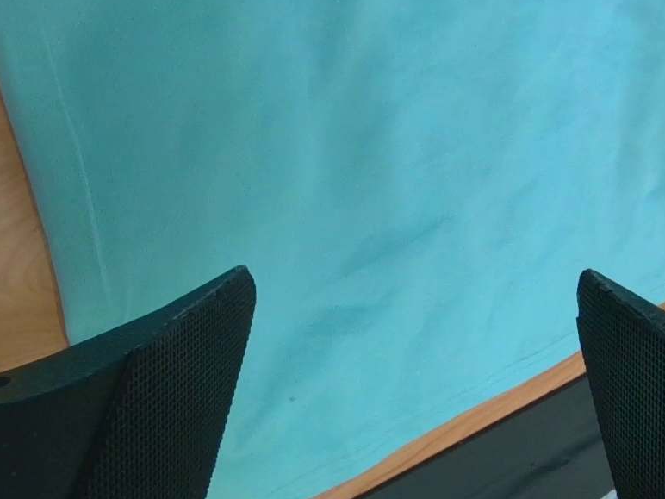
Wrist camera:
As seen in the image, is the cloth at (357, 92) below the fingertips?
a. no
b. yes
a
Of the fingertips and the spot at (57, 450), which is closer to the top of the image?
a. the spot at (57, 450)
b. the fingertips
b
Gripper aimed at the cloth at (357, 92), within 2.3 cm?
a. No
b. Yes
a
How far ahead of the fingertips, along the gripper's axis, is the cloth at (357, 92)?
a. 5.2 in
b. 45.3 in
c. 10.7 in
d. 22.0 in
a
